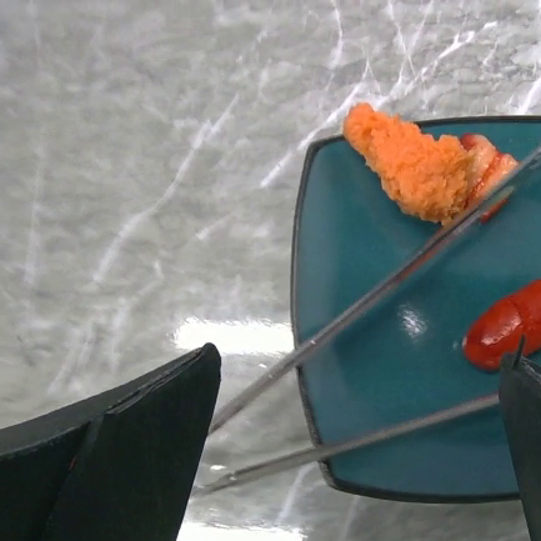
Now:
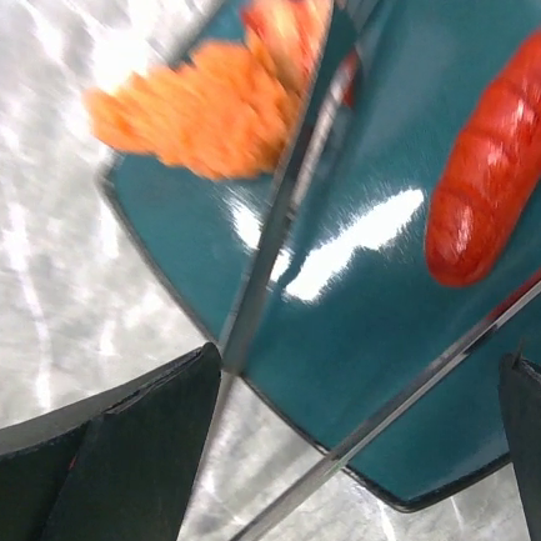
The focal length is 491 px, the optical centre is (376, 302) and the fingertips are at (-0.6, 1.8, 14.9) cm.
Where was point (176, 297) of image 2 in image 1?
[293, 244]
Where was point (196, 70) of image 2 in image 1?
[435, 140]
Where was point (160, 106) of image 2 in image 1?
[399, 140]
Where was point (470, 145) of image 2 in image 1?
out of view
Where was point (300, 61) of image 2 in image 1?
[479, 181]
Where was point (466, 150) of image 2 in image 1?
[537, 289]
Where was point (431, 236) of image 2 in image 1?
[483, 320]
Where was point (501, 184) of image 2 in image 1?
out of view
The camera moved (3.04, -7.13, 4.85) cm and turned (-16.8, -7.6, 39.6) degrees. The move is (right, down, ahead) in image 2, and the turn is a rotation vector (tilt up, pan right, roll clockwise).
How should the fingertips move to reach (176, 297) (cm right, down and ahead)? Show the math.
In image 1: (293, 244)
Lens distortion: small
With the camera's turn undone = (293, 244) rotated by (16.8, 7.6, -39.6) degrees = (283, 152)
Disparity in y = 152 − 297 = -145 px
Pixels from centre = 152 − 302 = -150 px
Depth = (focal length × move down − pixels from centre × move ahead) / disparity = (491 × (-7.13) − (-150) × 4.85) / (-145) = (-3500.83 − (-727.5)) / (-145) = -2773.33 / (-145) = 19.1 cm
Right of the camera = (x − centre x) × depth / focal length = (176 − 376) × 19.1 / 491 = -7.8 cm
Down from the camera = (y − centre y) × depth / focal length = (297 − 302) × 19.1 / 491 = -0.2 cm
From the fingertips = (right, down, depth) − fingertips = (-7.8, -0.2, 19.1) − (-0.6, 1.8, 14.9) = (-7.2, -2.0, 4.2) cm
Would the fingertips close on that exact spot? no
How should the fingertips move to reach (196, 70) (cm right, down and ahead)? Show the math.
In image 1: (435, 140)
Lens distortion: small
With the camera's turn undone = (435, 140) rotated by (16.8, 7.6, -39.6) degrees = (320, -58)
Disparity in y = -58 − 70 = -128 px
Pixels from centre = -58 − 302 = -360 px
Depth = (focal length × move down − pixels from centre × move ahead) / disparity = (491 × (-7.13) − (-360) × 4.85) / (-128) = (-3500.83 − (-1746)) / (-128) = -1754.83 / (-128) = 13.7 cm
Right of the camera = (x − centre x) × depth / focal length = (196 − 376) × 13.7 / 491 = -5.0 cm
Down from the camera = (y − centre y) × depth / focal length = (70 − 302) × 13.7 / 491 = -6.5 cm
From the fingertips = (right, down, depth) − fingertips = (-5.0, -6.5, 13.7) − (-0.6, 1.8, 14.9) = (-4.4, -8.3, -1.2) cm
Would the fingertips close on that exact spot? no
